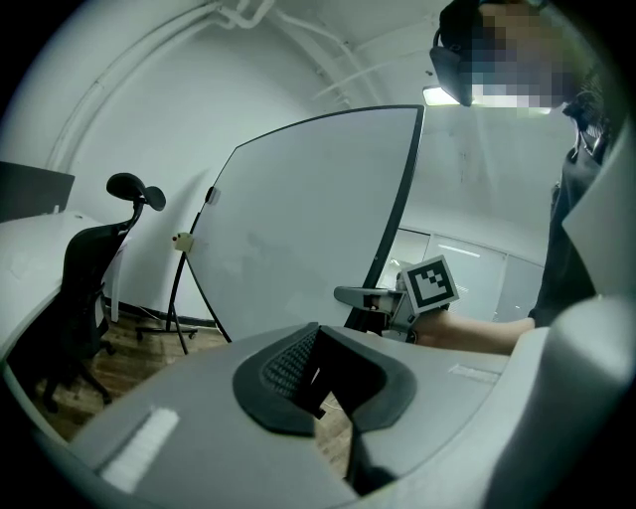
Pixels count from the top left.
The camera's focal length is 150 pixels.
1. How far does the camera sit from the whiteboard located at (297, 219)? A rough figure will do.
Close to 325 mm.
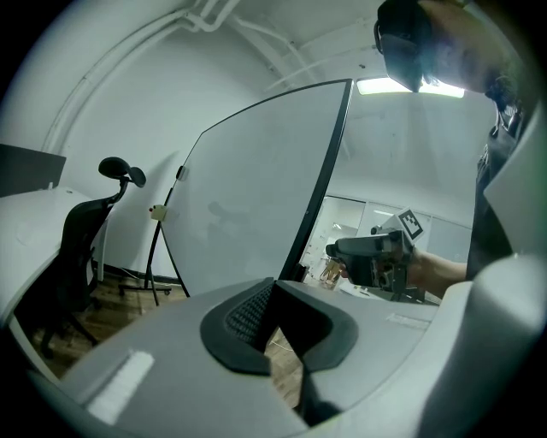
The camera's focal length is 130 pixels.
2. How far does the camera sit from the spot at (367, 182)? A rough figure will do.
Close to 2489 mm.
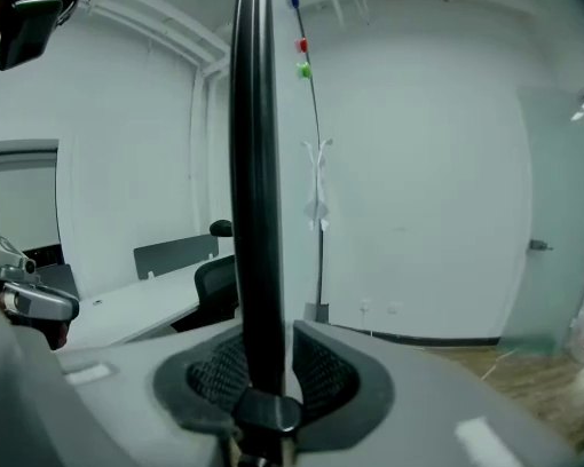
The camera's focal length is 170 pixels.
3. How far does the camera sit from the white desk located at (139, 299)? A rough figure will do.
Close to 783 mm.
